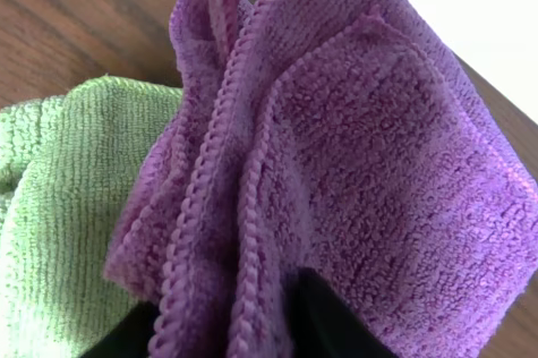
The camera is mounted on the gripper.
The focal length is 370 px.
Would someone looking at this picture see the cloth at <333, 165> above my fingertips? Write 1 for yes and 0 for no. 1
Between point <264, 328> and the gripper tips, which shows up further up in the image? the gripper tips
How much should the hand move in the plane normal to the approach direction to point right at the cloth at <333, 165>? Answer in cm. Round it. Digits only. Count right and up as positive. [+3, +2]
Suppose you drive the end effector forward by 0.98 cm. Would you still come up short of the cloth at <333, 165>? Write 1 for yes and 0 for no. 1
